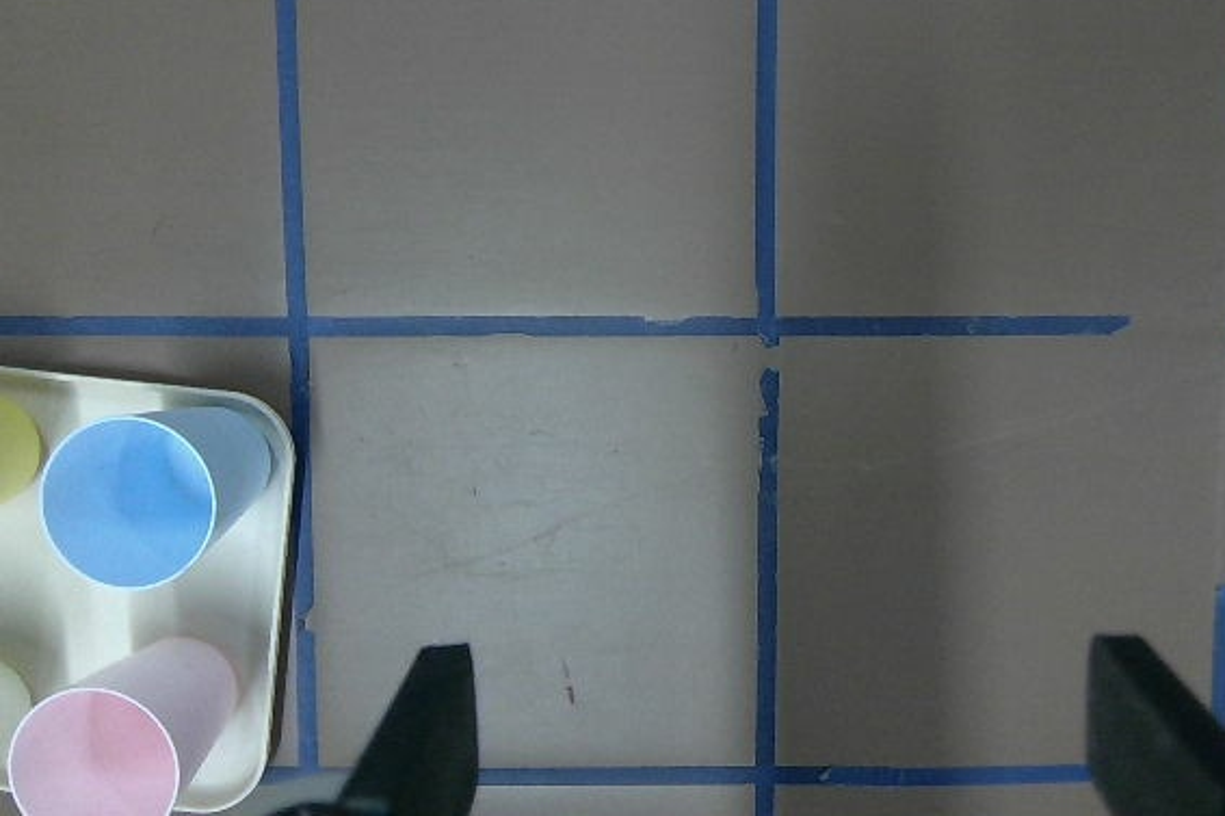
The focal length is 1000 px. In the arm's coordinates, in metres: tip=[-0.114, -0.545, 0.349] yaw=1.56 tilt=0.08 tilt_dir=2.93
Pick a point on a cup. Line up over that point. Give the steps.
Cup: pixel (146, 490)
Where the gripper would land: (718, 392)
Error right in the picture: about -0.279 m
Error up in the picture: about -0.037 m
Picture right, in the arm's axes = (cos(yaw), sin(yaw)) = (cos(1.56), sin(1.56)) = (0.011, 1.000)
Picture up, in the arm's axes = (-sin(yaw), cos(yaw)) = (-1.000, 0.011)
Move = error right * picture right + error up * picture up = -0.279 * (0.011, 1.000) + (-0.037) * (-1.000, 0.011) = (0.034, -0.279) m
Target = tip + move = (-0.114, -0.545) + (0.034, -0.279) = (-0.080, -0.824) m
Distance to move = sqrt(0.034^2 + (-0.279)^2) = 0.281 m
Lined up before the move (within 0.02 m)? 0.281 >= 0.02, so no
